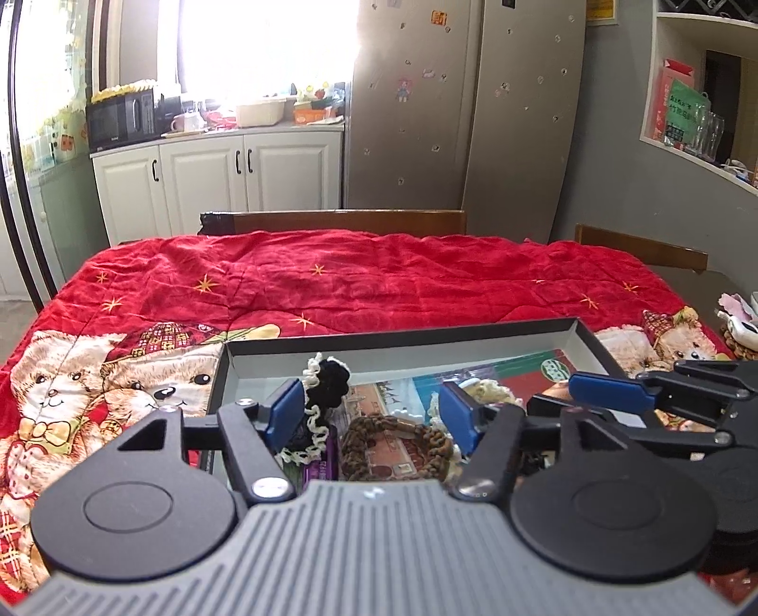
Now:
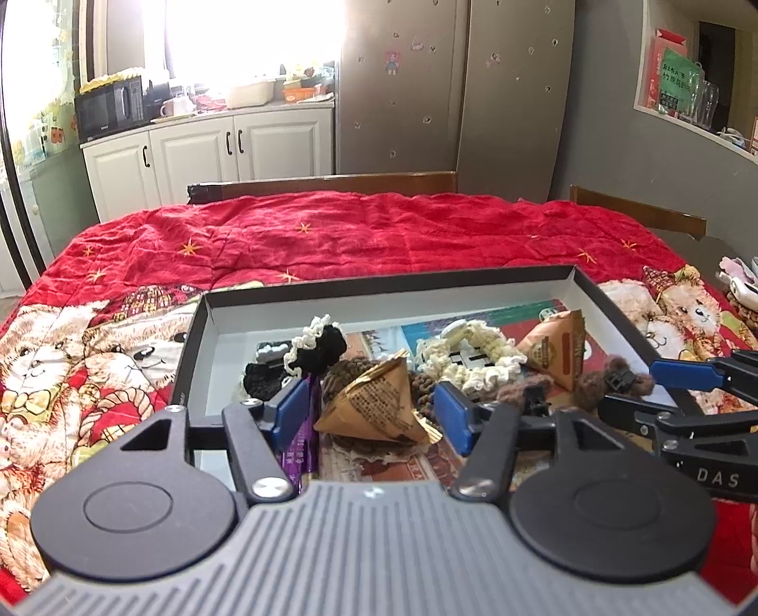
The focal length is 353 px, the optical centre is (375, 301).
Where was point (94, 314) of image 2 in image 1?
[111, 347]
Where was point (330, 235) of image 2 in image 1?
[344, 279]
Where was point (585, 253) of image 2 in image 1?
[588, 298]
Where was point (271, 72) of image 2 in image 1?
[282, 92]
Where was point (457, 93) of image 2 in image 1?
[466, 122]
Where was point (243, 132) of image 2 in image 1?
[253, 152]
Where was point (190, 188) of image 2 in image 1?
[202, 216]
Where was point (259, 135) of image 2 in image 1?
[269, 155]
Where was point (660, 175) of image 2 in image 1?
[664, 207]
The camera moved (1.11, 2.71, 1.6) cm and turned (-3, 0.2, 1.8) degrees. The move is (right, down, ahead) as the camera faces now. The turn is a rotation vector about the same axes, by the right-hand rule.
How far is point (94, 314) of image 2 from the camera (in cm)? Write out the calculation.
Match in image 1: (111, 347)
Lens distortion: too large to triangulate
Depth by eye ≈ 26.0 cm
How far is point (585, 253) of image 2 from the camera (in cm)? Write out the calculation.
Match in image 1: (588, 298)
Lens distortion: too large to triangulate
Depth by eye ≈ 39.0 cm
